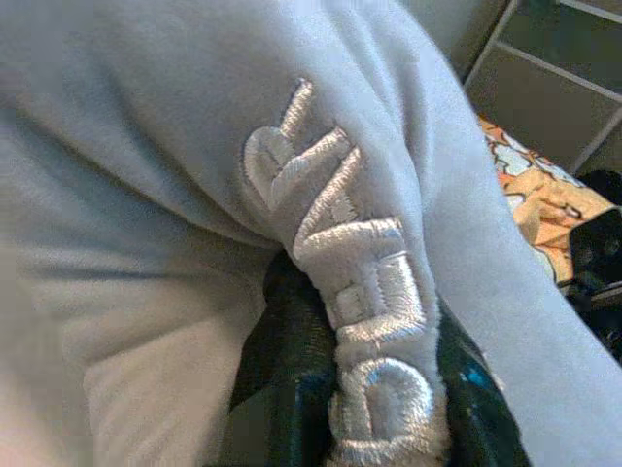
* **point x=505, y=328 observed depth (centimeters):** 9.9
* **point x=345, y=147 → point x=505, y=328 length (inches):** 2.7
